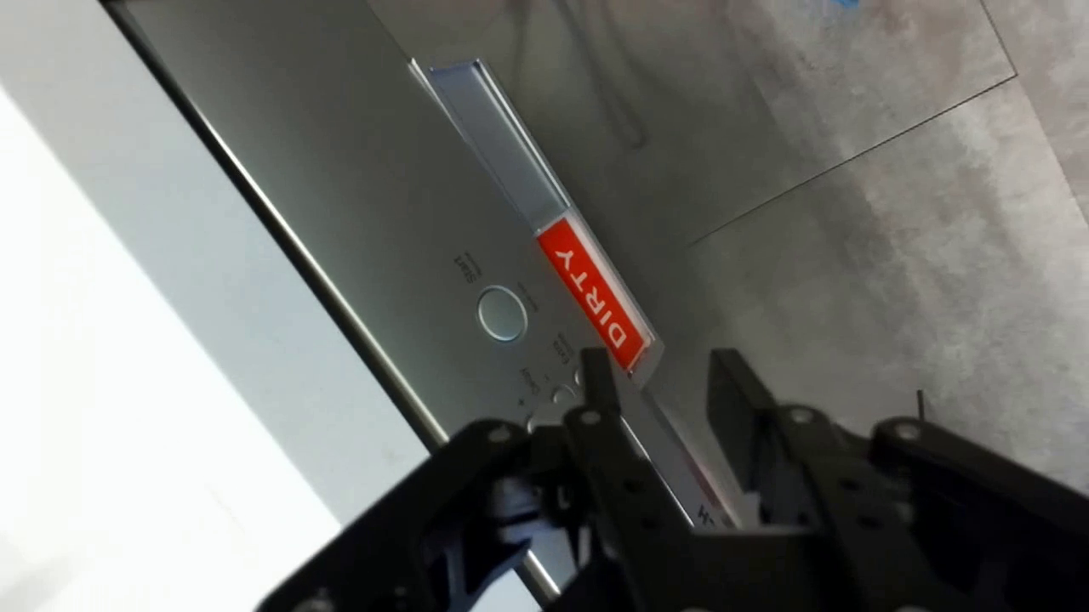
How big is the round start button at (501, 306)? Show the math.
Real size ≈ 2.2 cm
Edges: (501, 286), (501, 342)
Apparent size = 342 - 286 = 56 px
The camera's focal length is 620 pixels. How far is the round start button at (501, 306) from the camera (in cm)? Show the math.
Distance from the camera = focal length · real size / apparent size = 620 · 2.2 / 56 = 24.4 cm
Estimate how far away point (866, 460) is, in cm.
11.4
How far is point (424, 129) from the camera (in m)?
0.244
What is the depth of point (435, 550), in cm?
9.3
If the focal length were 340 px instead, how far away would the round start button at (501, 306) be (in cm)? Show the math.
Distance from the camera = focal length · real size / apparent size = 340 · 2.2 / 56 = 13.4 cm
